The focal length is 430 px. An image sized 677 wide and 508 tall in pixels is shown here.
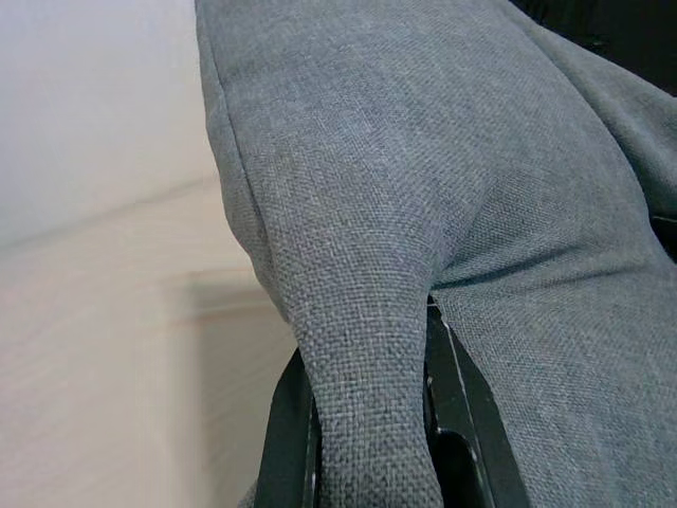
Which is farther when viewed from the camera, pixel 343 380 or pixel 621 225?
pixel 621 225

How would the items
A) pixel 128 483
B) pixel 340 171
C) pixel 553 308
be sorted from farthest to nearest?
pixel 128 483 > pixel 553 308 > pixel 340 171

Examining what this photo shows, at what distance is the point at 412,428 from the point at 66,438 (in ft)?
1.877

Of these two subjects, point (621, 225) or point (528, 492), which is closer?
point (528, 492)

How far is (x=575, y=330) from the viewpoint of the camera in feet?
0.374

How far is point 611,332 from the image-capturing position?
11.8 cm

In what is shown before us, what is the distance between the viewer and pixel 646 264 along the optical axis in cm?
14.2

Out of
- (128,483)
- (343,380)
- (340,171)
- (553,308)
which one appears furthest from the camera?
(128,483)

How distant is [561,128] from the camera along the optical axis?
0.464 feet

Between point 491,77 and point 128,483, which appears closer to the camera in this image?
point 491,77

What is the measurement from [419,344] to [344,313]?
14 mm

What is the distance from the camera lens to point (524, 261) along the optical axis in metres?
0.120

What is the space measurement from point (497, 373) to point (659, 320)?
6.7 centimetres

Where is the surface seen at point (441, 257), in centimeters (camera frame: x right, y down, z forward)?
(2.3, 0.1, 9.8)

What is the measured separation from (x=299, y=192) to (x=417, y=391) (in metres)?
0.044

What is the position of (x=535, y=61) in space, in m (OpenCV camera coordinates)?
(0.069, -0.068, 0.154)

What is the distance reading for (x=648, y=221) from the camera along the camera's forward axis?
158 millimetres

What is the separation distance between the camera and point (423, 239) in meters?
0.087

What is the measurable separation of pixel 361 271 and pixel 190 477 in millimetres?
484

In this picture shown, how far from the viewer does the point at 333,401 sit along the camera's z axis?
0.066 metres

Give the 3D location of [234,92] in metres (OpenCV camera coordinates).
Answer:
(-0.030, -0.045, 0.122)

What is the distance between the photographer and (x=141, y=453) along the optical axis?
0.482m
